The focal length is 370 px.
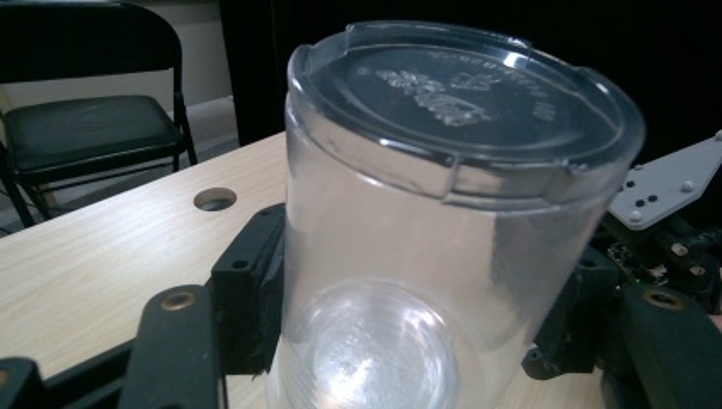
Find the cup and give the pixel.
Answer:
(401, 247)

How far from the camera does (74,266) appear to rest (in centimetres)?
34.3

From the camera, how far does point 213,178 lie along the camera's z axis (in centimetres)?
48.6

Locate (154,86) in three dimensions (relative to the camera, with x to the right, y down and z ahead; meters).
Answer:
(-0.819, -0.470, 1.452)

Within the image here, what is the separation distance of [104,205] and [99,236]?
0.056 m

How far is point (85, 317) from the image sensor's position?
303 mm

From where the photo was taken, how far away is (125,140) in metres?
1.004

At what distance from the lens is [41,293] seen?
12.45 inches

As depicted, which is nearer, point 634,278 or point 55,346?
point 634,278

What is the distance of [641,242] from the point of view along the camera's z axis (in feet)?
0.777

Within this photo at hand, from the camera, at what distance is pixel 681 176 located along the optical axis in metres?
0.229

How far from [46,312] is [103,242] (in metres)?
0.086

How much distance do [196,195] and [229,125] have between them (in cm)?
155.7

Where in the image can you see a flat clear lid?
(464, 97)

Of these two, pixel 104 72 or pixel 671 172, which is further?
pixel 104 72

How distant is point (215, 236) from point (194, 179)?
0.121m

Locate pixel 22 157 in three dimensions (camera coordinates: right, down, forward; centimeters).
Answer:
(-82.5, -11.5, 89.5)

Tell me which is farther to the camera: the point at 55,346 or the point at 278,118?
the point at 278,118

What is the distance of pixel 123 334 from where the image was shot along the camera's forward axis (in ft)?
0.962
